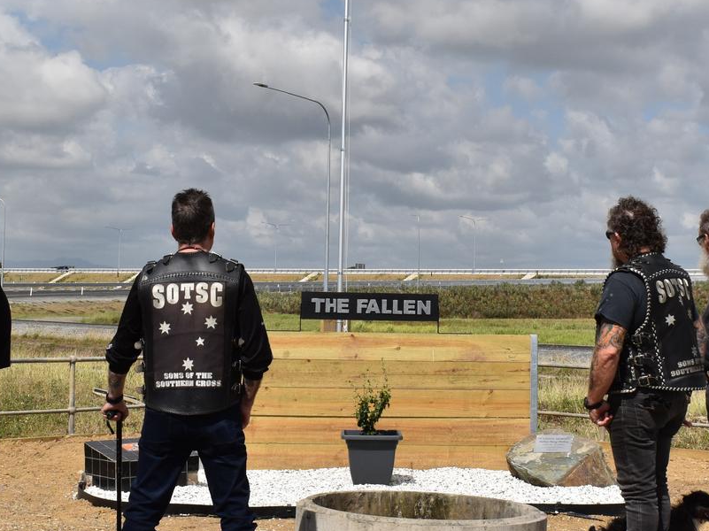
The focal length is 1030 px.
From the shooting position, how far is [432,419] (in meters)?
9.07

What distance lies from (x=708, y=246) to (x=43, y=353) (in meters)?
23.1

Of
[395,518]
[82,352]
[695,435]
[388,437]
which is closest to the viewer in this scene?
[395,518]

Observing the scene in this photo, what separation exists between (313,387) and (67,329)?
1050 inches

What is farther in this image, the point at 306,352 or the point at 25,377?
the point at 25,377

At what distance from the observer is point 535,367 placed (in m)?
9.01

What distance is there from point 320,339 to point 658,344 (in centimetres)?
457

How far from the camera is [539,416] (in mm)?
14037

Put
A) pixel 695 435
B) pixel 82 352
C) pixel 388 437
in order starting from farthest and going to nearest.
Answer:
pixel 82 352 > pixel 695 435 > pixel 388 437

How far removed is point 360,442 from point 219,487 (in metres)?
3.63

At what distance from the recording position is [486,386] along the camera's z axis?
29.8ft

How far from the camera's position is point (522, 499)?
792cm

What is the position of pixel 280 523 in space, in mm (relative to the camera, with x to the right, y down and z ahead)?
(-521, 1808, 7180)

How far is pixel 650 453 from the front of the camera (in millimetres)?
4903

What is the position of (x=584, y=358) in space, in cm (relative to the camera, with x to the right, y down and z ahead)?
(552, 224, 2468)

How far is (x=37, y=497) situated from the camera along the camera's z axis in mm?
8424

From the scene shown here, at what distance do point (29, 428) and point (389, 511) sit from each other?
779 centimetres

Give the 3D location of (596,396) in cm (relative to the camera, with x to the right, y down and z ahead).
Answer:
(115, 63, 490)

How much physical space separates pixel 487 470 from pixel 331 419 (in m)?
1.43

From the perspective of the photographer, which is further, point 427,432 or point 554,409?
point 554,409

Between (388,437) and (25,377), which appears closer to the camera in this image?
(388,437)

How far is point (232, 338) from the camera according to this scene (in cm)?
463

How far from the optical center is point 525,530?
5.53m
